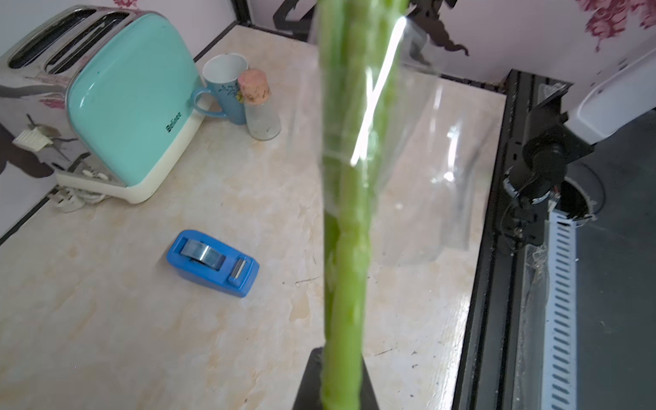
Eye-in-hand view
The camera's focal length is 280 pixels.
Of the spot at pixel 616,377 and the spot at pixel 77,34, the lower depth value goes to the spot at pixel 616,377.
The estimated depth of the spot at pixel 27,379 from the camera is 36.7 centimeters.
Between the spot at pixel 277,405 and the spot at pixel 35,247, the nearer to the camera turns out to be the spot at pixel 277,405.
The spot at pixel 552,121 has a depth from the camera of 37.5 centimeters.
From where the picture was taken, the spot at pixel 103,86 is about 38.5 centimeters away.
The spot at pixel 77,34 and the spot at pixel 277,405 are 54.9 centimeters apart.
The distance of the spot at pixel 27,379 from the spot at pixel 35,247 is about 19.3 centimeters.
